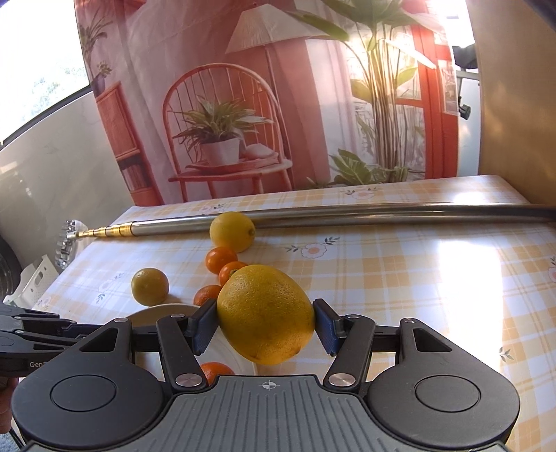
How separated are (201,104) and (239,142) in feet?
0.576

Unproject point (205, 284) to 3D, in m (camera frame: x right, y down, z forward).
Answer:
(-0.074, 0.050, 0.312)

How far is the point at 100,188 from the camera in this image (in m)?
1.156

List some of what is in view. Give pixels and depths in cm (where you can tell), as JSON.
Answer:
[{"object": "white crate", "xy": [33, 282]}, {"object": "big yellow lemon", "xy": [266, 313], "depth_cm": 10.4}]

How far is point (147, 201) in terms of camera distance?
100.8 centimetres

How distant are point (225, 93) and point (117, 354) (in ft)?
2.499

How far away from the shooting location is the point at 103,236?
0.509 meters

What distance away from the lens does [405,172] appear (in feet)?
2.057

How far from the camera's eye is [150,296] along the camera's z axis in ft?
0.906

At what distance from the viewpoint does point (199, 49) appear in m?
0.587

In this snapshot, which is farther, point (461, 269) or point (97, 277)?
point (97, 277)

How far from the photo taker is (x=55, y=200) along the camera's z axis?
41.22 inches

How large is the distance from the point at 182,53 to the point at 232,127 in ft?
0.980

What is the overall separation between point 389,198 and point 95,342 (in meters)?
0.413

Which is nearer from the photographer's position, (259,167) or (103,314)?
(103,314)

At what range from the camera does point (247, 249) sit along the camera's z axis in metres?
0.351

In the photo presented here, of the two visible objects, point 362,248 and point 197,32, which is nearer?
point 362,248

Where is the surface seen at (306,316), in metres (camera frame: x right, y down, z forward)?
(0.018, 0.032, 0.110)
